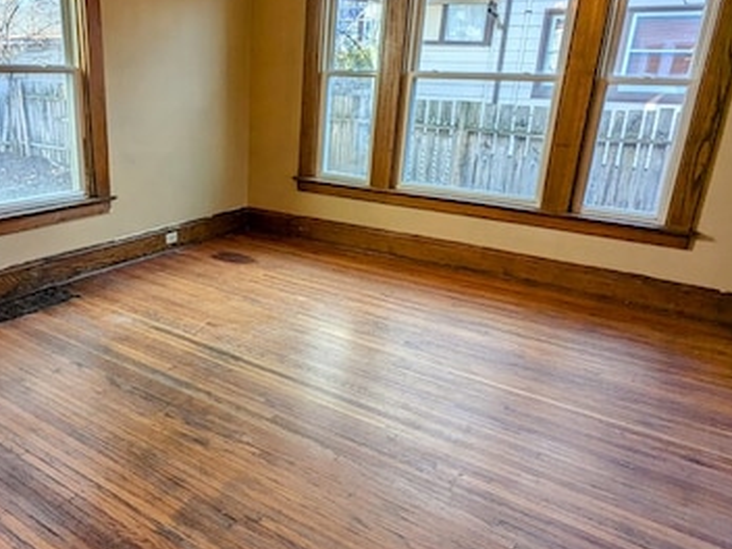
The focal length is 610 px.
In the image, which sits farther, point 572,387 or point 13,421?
point 572,387

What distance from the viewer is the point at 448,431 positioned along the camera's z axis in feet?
8.77

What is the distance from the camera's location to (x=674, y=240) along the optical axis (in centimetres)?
426

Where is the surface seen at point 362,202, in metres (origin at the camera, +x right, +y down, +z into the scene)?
(-0.06, -0.58, 5.15)

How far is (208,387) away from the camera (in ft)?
9.18

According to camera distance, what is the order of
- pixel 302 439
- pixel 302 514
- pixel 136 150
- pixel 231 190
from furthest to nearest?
1. pixel 231 190
2. pixel 136 150
3. pixel 302 439
4. pixel 302 514

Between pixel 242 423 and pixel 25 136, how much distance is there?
2.43 m

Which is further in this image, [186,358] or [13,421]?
[186,358]

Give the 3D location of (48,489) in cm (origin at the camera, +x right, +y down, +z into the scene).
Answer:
(-113, 77, 197)

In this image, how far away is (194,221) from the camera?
16.5 ft

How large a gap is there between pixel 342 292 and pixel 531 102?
1861mm

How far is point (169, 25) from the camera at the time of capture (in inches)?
173

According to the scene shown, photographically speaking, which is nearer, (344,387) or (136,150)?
(344,387)

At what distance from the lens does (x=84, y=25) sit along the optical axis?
12.2 feet

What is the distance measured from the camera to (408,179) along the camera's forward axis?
5.04m

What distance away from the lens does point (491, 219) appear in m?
4.75

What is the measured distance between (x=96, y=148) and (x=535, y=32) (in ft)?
10.1

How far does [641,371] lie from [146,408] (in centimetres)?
254

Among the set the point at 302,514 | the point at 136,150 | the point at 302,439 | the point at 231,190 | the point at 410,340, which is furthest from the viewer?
the point at 231,190

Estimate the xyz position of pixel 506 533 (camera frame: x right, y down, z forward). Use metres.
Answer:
(0.45, 0.87, 2.11)

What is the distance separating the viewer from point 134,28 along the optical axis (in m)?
4.11

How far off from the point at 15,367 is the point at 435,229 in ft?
10.6

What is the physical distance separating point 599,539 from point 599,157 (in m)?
2.92
